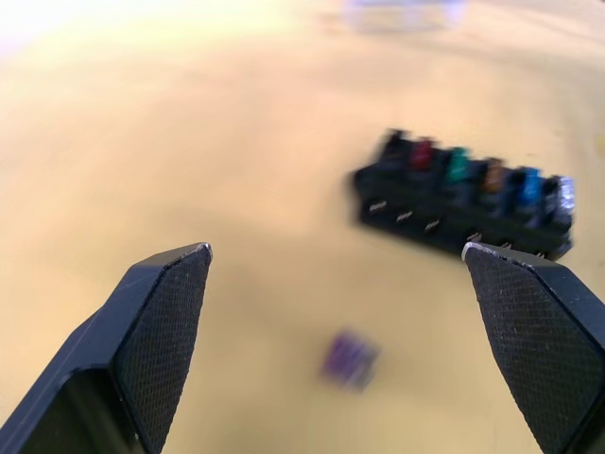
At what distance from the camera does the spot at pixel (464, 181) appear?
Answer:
~17.5 centimeters.
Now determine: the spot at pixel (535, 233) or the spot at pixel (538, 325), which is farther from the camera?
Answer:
The spot at pixel (535, 233).
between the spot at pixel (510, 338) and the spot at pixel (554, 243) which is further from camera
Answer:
The spot at pixel (554, 243).
